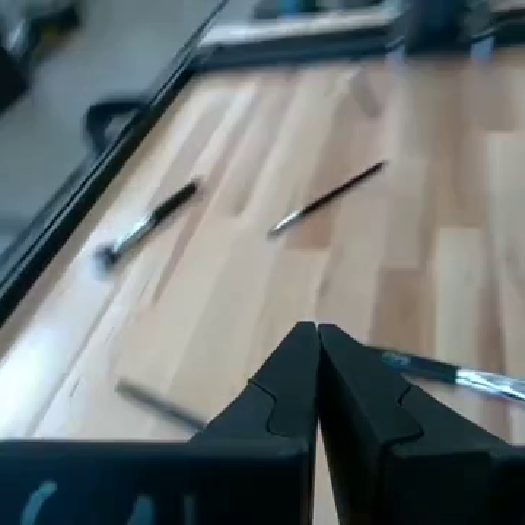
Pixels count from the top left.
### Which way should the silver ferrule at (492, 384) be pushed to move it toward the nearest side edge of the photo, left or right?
right

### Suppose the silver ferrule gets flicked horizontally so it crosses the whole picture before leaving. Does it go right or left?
left

